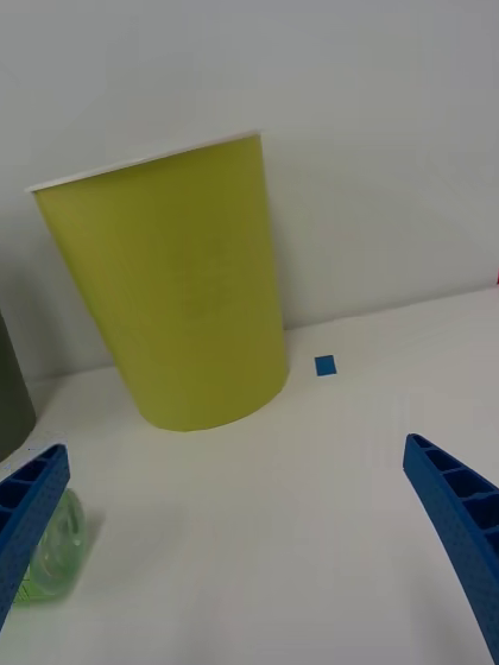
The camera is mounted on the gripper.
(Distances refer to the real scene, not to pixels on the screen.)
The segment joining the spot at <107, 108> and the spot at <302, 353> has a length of 32cm.
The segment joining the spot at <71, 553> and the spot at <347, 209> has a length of 41cm.
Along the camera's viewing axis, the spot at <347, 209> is 51cm out.
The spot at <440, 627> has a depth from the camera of 22cm.
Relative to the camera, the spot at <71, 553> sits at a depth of 29cm.
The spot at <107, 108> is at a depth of 46cm.
